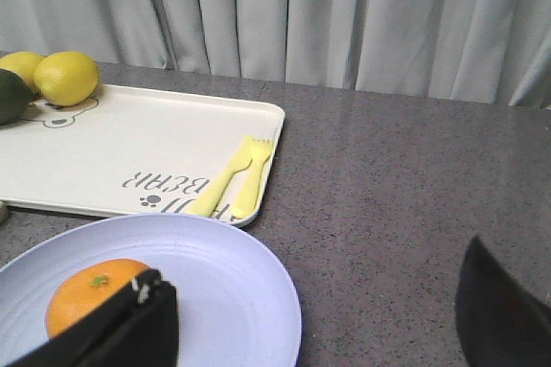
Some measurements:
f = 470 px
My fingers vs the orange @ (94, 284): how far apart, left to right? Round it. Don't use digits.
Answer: Fourteen centimetres to the left
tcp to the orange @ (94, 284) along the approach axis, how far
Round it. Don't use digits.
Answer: Fifteen centimetres
